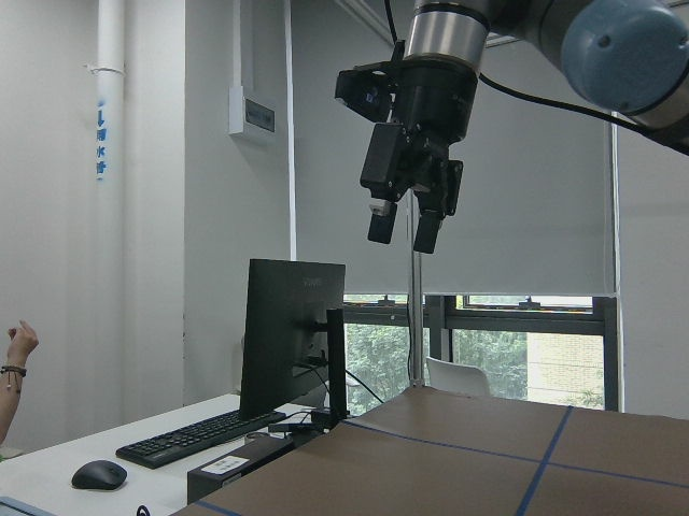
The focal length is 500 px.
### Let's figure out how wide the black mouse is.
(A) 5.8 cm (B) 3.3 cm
(A) 5.8 cm

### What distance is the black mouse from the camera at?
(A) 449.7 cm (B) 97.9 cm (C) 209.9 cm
(B) 97.9 cm

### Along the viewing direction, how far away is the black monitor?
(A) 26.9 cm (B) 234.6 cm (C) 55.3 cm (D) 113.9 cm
(D) 113.9 cm

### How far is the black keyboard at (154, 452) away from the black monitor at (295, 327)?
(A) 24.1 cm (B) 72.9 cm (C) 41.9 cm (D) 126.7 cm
(C) 41.9 cm

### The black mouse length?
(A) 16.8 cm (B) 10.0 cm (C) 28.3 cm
(B) 10.0 cm

